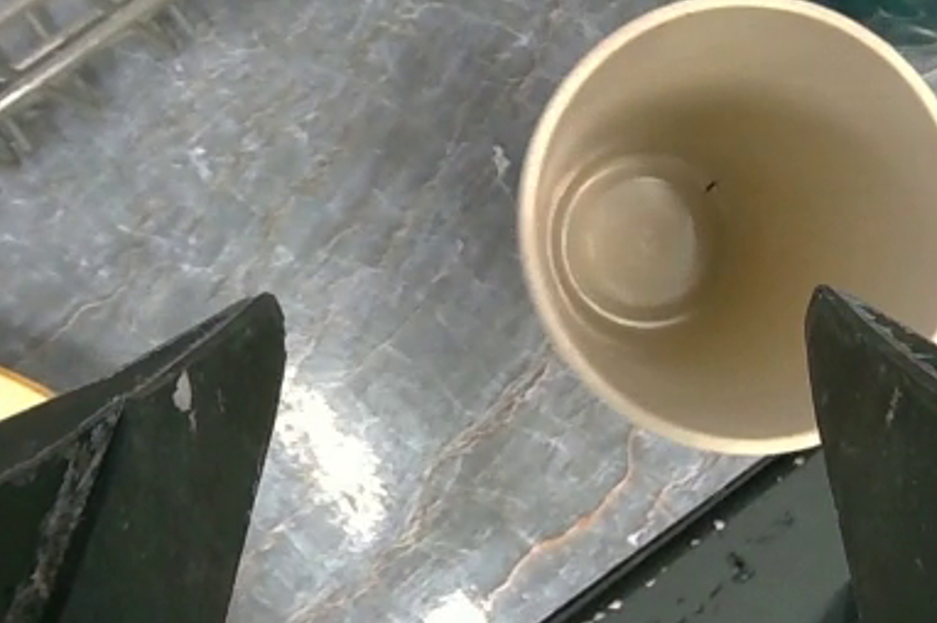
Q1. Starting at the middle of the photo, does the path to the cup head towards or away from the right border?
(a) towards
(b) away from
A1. a

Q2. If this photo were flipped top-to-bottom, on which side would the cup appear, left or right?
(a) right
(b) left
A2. a

